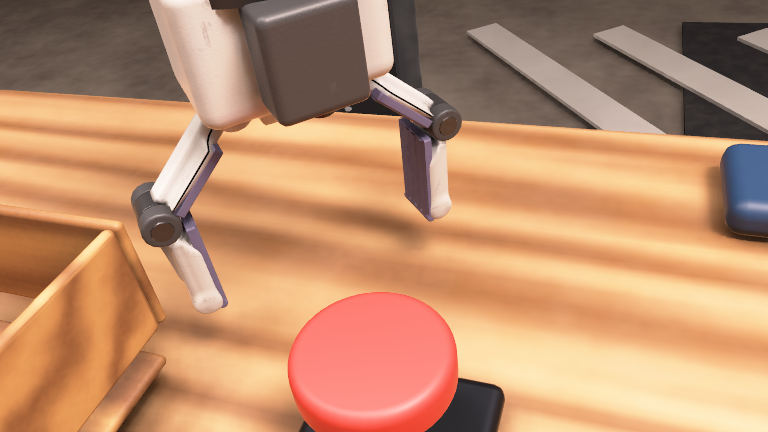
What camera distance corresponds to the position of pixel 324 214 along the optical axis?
36.0 cm

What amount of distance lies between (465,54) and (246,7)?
7.147 ft

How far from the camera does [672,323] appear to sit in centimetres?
27.3

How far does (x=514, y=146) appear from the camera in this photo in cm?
39.1

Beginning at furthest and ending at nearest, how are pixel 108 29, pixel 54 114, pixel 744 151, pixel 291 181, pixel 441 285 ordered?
pixel 108 29 → pixel 54 114 → pixel 291 181 → pixel 744 151 → pixel 441 285

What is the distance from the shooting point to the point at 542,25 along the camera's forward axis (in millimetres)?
2400

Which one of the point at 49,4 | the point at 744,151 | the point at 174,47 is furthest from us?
the point at 49,4

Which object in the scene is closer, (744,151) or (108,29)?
(744,151)

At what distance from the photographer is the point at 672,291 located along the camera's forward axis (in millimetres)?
287

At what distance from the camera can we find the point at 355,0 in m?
0.191

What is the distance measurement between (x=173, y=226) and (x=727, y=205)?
248mm

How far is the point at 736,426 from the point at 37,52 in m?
3.114

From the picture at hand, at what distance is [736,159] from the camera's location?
1.064 ft

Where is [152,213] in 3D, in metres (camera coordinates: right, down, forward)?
(-0.084, -0.001, 0.238)

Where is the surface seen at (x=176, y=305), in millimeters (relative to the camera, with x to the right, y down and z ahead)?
(-101, 43, 317)

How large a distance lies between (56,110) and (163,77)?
2057 millimetres

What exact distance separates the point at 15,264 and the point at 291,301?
0.381ft

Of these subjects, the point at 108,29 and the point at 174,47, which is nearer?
the point at 174,47

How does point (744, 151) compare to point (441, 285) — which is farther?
point (744, 151)

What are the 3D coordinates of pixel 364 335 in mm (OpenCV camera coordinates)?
(-6, 37, 202)

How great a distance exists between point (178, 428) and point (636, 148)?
0.282 metres

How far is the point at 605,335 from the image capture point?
0.272 meters

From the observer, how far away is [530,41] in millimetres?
2306
